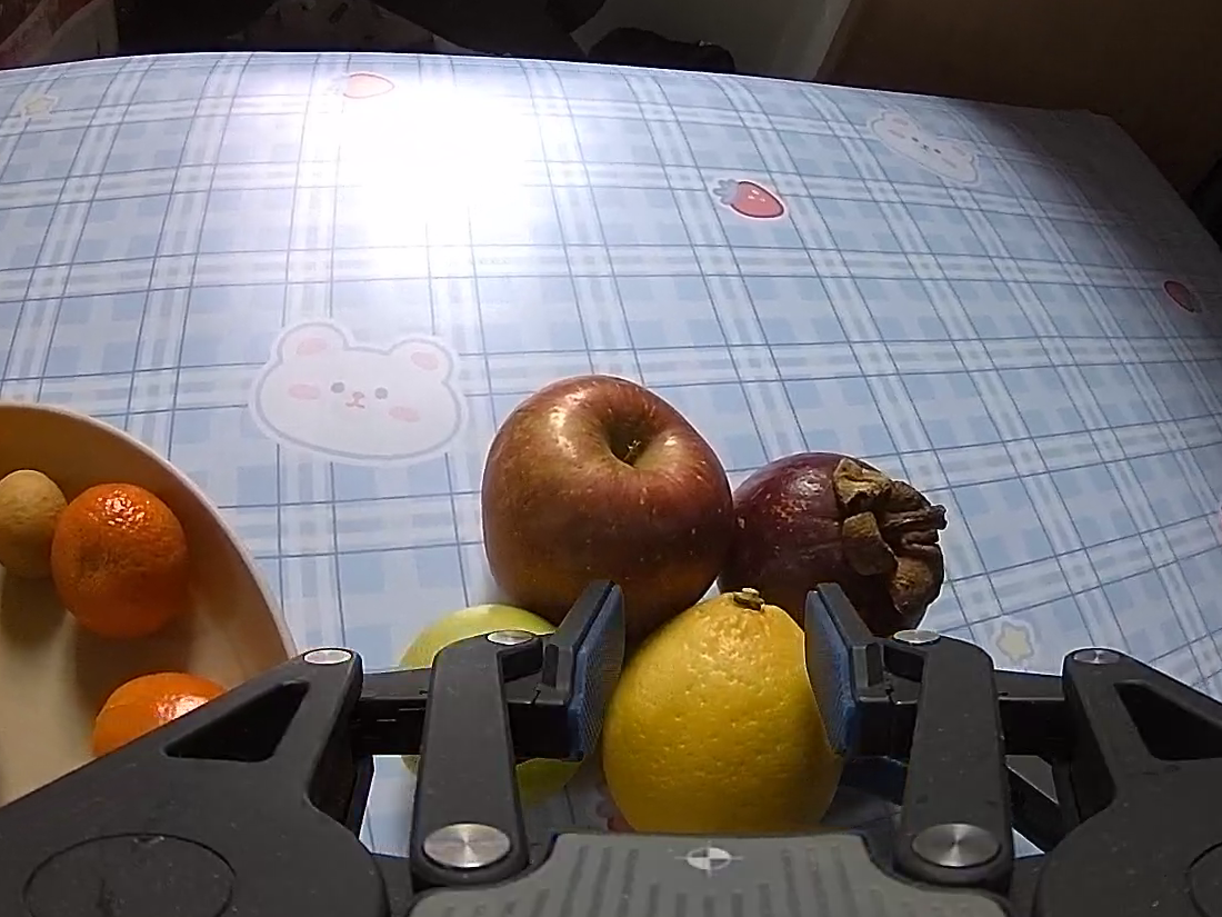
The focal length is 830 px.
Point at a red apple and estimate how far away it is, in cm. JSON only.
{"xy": [601, 481], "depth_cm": 18.1}
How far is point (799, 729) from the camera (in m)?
0.16
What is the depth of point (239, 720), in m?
0.07
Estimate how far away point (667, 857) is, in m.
0.06
